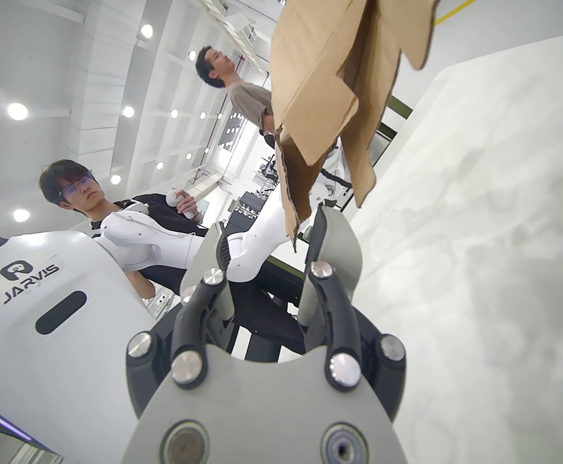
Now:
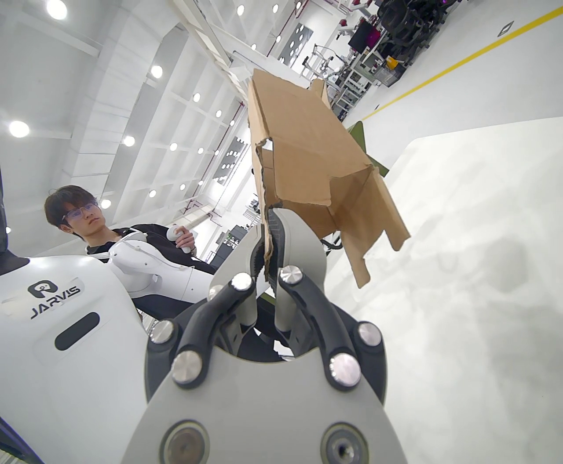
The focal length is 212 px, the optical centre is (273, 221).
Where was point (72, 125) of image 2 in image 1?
[69, 101]
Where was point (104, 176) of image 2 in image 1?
[109, 152]
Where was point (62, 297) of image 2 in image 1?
[38, 277]
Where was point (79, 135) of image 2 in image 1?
[77, 110]
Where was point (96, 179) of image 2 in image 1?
[103, 155]
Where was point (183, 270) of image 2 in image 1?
[182, 237]
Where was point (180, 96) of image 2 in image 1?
[175, 56]
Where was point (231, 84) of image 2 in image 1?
[228, 35]
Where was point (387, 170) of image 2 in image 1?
[410, 110]
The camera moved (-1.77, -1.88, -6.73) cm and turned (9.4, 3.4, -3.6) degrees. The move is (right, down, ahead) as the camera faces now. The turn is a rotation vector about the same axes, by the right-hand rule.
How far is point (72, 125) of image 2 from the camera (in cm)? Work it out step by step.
Same point in image 1: (69, 101)
Lens distortion: too large to triangulate
Depth by eye ≈ 336.0 cm
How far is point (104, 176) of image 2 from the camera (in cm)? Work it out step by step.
Same point in image 1: (109, 152)
Lens distortion: small
Corrected for the turn = (109, 152) rotated by (-9.4, -3.4, 3.6) degrees = (99, 176)
Shift in x = 99 - 104 = -5 px, too small to triangulate
Depth by eye ≈ 415.7 cm
